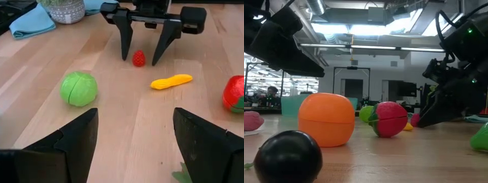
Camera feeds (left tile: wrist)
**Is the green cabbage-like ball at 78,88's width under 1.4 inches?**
no

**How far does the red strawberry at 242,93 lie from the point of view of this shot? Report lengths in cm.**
That's 20.2 centimetres.

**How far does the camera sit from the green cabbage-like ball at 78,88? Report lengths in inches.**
Roughly 9.1 inches from the viewpoint.

